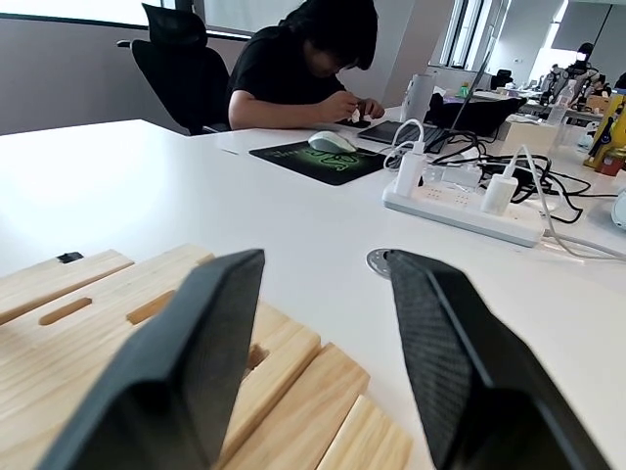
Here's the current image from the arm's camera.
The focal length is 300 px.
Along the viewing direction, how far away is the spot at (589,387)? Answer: 0.215 m
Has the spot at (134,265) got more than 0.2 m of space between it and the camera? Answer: Yes
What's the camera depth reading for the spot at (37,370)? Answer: 0.162 m
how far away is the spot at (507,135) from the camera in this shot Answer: 1.018 m
